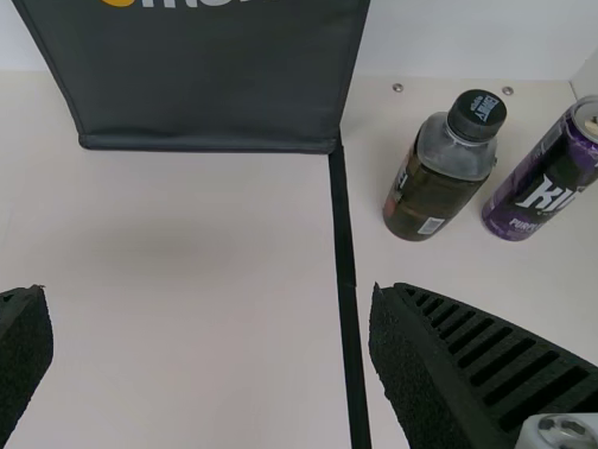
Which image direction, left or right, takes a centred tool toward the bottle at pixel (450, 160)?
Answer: Right
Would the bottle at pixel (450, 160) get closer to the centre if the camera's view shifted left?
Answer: No
